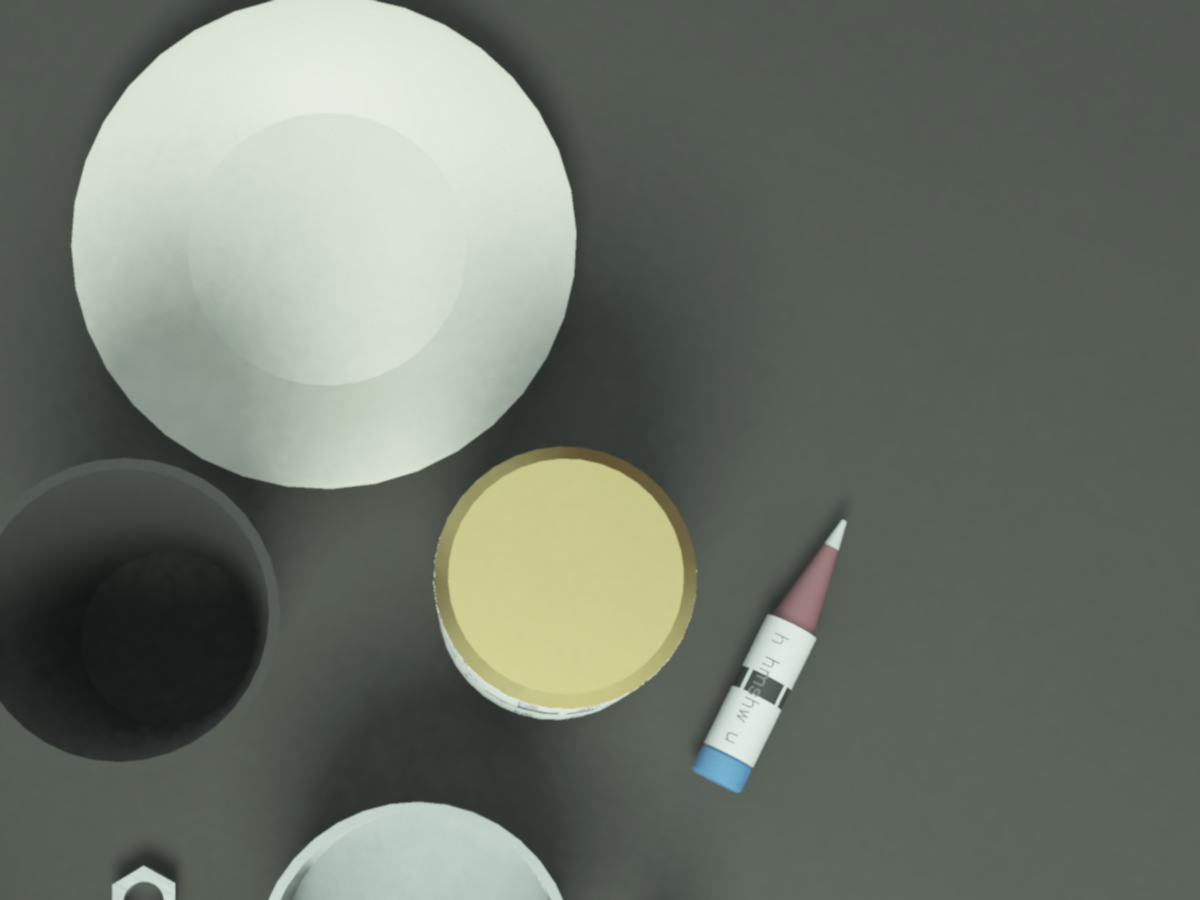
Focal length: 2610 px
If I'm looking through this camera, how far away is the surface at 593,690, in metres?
Depth: 0.727 m.
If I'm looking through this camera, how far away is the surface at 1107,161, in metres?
Depth: 0.868 m.
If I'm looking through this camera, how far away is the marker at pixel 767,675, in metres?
Depth: 0.823 m.
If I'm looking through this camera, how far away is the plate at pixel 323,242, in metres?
Depth: 0.848 m.
